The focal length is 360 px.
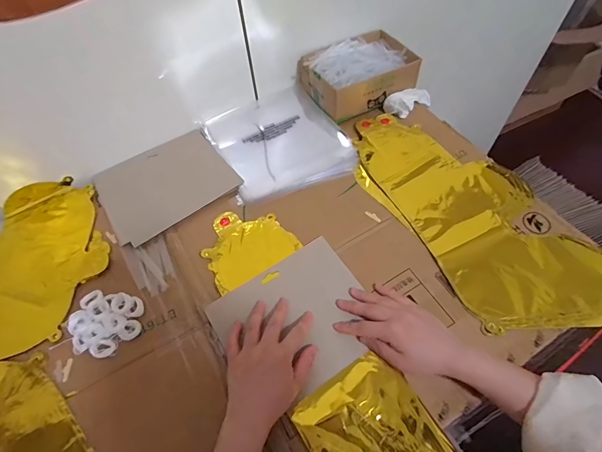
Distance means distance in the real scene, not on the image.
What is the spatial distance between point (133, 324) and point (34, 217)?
10.89 inches

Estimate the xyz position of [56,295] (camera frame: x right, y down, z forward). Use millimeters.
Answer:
(-334, 96, 491)

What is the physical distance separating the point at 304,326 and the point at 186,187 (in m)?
0.301

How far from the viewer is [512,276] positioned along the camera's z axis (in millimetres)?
491

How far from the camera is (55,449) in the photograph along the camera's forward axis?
396 millimetres

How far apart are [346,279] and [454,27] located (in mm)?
1118

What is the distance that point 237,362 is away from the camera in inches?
16.64

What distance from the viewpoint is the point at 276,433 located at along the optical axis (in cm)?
40.4

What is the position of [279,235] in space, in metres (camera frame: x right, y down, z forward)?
(-0.032, 0.015, 0.530)

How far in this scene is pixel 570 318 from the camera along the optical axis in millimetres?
462

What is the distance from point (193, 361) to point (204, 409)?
0.057 m

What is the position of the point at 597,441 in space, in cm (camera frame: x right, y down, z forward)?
(28.2, 20.4, 33.8)

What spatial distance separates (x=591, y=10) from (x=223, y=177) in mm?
1404

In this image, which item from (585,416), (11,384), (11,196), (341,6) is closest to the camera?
(585,416)

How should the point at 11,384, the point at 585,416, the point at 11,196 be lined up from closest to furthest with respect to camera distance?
the point at 585,416 < the point at 11,384 < the point at 11,196

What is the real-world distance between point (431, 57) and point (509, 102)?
32.5 cm

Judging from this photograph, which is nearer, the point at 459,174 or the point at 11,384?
the point at 11,384

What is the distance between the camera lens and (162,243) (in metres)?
0.535

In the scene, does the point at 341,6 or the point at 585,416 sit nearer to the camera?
the point at 585,416

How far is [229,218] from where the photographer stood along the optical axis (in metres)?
0.552

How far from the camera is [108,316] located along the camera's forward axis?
1.538 feet

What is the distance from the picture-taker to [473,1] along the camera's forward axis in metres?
1.104

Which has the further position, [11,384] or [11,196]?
[11,196]
